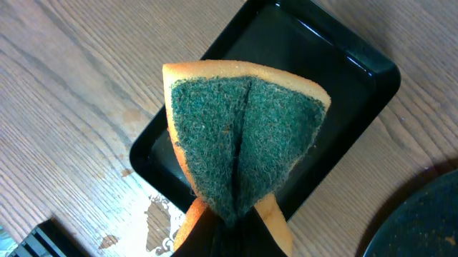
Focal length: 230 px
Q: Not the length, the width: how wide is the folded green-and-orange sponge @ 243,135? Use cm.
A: 4.8 cm
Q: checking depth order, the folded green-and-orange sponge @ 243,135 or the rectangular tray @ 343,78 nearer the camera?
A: the folded green-and-orange sponge
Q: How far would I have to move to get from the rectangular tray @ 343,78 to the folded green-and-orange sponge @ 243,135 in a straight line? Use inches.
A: 10.0 in
